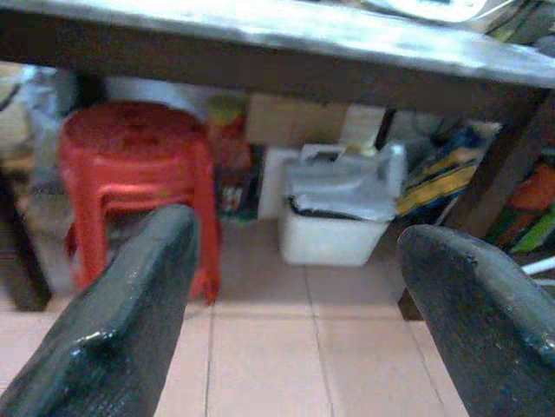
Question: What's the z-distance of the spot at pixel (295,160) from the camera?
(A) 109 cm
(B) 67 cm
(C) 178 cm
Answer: A

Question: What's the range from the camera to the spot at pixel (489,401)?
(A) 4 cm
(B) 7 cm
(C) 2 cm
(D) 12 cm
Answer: B

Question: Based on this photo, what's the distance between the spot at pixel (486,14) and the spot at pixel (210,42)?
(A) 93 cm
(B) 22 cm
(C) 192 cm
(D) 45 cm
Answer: A

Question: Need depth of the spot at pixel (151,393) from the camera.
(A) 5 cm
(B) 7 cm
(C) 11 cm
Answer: B

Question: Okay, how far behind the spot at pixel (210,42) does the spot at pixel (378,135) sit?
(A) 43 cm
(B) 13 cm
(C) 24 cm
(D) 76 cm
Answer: D

